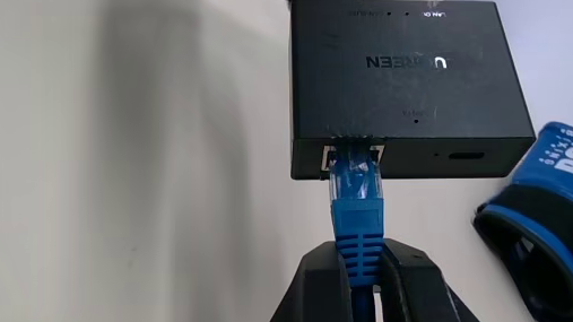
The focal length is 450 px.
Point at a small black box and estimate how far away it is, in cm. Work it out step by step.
Position in the image: (414, 79)
Endpoints: (293, 89), (520, 87)
Apparent size = √((520 - 293)² + (89 - 87)²) = 227 px
Real size ≈ 5.7 cm
Depth = focal length · real size / apparent size = 450 · 5.7 / 227 = 11.3 cm
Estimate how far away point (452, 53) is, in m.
0.114
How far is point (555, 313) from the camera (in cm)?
41.1
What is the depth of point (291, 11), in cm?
12.0
